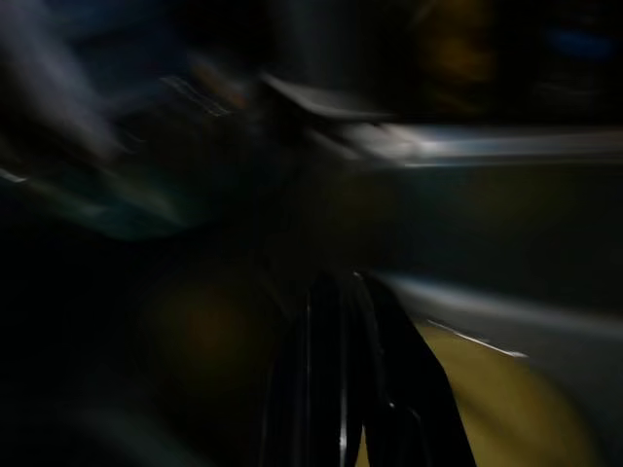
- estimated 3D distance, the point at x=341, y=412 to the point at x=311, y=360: 0.010 meters
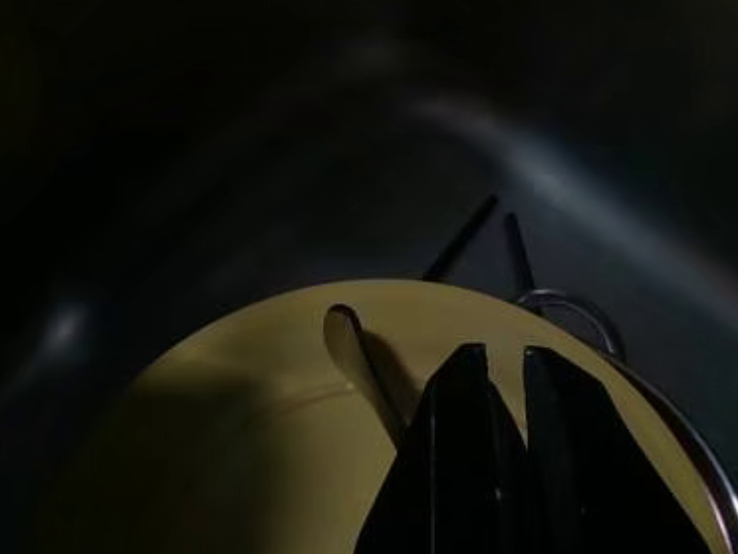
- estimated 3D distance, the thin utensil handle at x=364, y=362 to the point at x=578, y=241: 0.152 meters
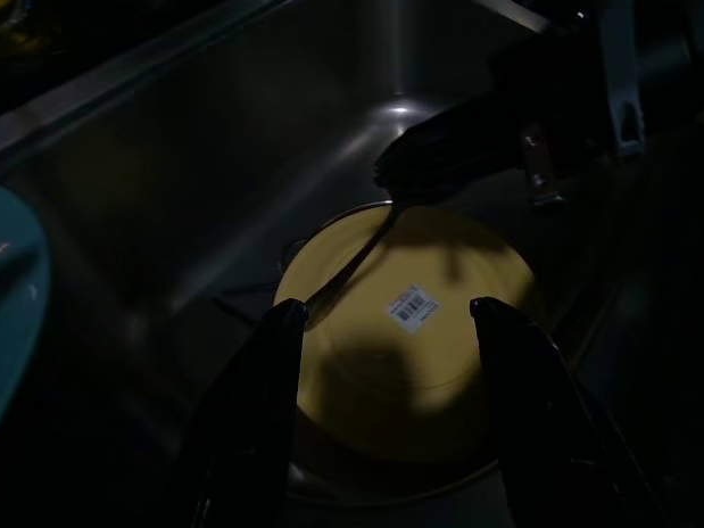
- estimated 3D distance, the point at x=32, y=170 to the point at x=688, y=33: 0.374 meters
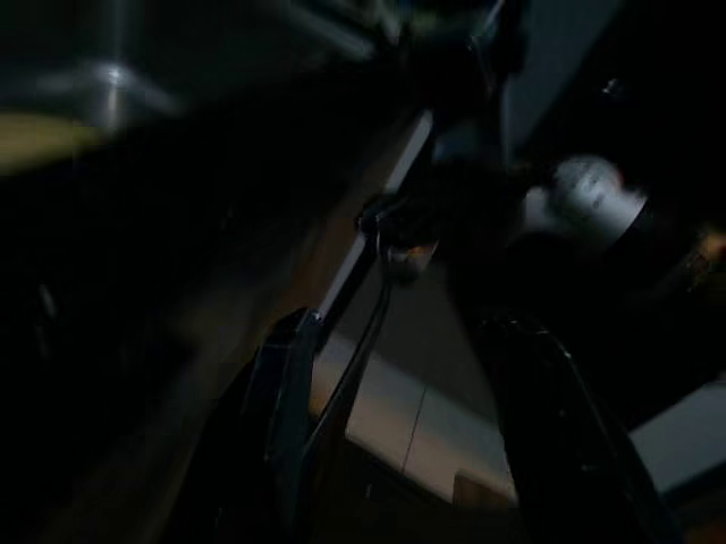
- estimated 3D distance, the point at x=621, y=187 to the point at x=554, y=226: 0.046 meters
